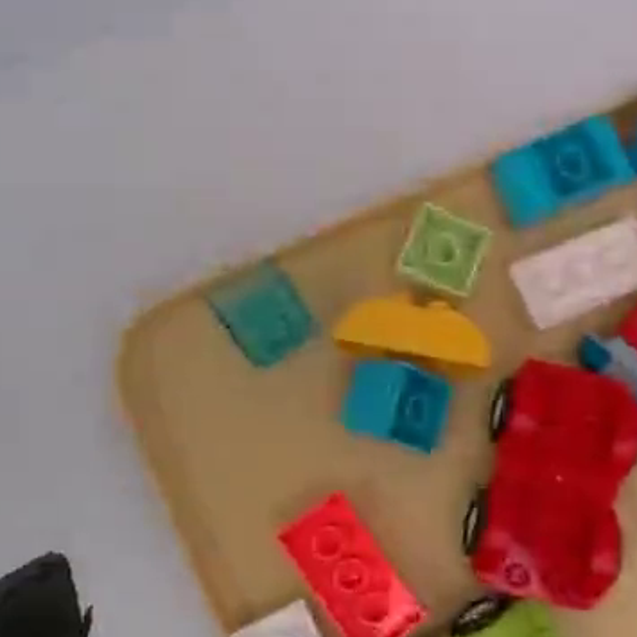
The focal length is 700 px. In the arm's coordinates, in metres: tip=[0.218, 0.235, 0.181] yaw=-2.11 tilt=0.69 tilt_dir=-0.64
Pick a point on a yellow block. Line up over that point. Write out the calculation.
Yellow block: pixel (413, 336)
Spot straight below the gripper: (376, 529)
Gap right in the picture ≈ 0.013 m
Gap up in the picture ≈ 0.078 m
Picture right, in the arm's axes = (cos(yaw), sin(yaw)) = (cos(-2.11), sin(-2.11)) = (-0.513, -0.858)
Picture up, in the arm's axes = (-sin(yaw), cos(yaw)) = (0.858, -0.513)
Move = gap right × picture right + gap up × picture up = 0.013 × (-0.513, -0.858) + 0.078 × (0.858, -0.513) = (0.060, -0.051) m
New position = tip + move = (0.218, 0.235) + (0.060, -0.051) = (0.278, 0.184) m
Distance to move = √(0.060² + (-0.051)²) = 0.079 m
Lined up before the move (within 0.02 m)? 0.079 ≥ 0.02, so no
